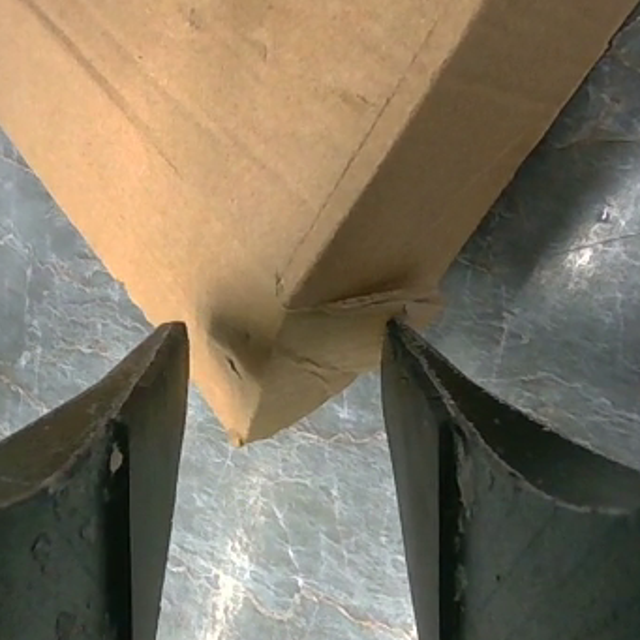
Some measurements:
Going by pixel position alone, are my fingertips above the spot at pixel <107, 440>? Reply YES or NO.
YES.
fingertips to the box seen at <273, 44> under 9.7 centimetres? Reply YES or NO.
YES.
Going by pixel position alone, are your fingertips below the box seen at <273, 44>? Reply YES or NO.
YES.
